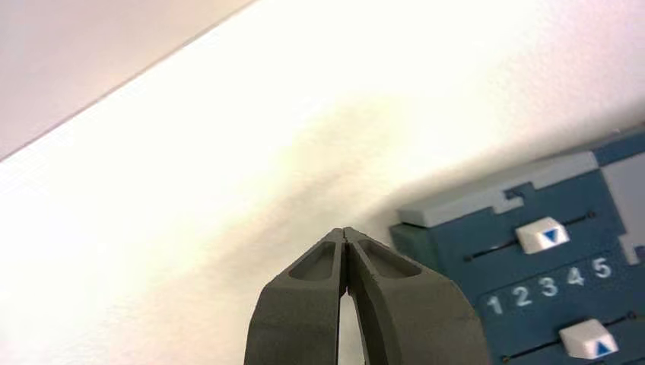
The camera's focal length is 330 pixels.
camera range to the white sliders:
16.7 cm
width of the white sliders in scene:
1.5 cm
